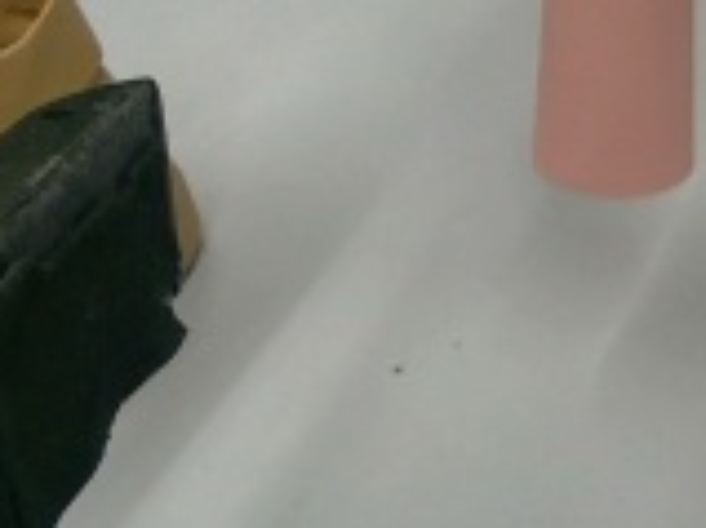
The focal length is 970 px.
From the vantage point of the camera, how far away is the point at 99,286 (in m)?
0.09

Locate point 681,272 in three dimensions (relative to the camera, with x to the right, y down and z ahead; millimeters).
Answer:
(71, 2, 202)

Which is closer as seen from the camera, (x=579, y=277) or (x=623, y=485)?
(x=623, y=485)

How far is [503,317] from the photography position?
0.21 meters

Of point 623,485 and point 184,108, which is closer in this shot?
point 623,485

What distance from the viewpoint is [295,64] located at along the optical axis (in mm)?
303

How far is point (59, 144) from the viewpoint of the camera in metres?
0.09

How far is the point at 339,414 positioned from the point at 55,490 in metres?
0.13

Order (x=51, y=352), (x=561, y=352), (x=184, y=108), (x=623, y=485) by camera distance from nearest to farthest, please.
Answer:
(x=51, y=352), (x=623, y=485), (x=561, y=352), (x=184, y=108)

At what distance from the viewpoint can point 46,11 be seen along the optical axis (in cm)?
20.1

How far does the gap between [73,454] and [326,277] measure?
0.15 m

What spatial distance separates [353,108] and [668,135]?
12.8 cm

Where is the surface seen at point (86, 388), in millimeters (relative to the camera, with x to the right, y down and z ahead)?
(-22, 10, 86)

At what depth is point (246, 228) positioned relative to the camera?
25.7cm

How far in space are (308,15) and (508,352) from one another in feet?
0.54

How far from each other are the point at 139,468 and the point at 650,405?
0.11 metres

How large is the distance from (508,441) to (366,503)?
0.03m

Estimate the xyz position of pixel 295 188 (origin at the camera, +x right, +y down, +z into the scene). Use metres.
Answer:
(-0.014, -0.020, 0.261)

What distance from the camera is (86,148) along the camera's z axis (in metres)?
0.09

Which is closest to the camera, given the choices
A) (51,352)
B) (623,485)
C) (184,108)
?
(51,352)

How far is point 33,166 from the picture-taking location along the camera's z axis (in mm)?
85

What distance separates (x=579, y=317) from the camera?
203mm
